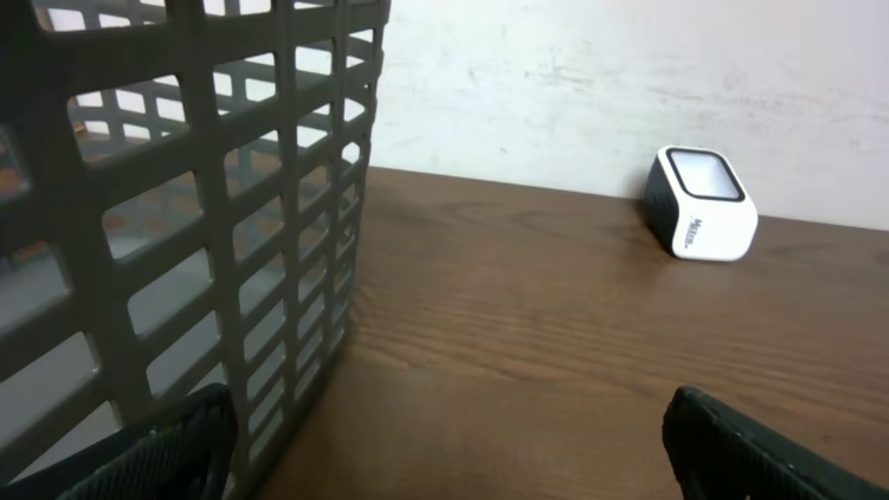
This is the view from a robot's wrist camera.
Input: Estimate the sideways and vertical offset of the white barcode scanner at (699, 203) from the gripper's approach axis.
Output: 10.1 in right and 3.3 in down
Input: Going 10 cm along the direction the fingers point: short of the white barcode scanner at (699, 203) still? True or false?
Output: true
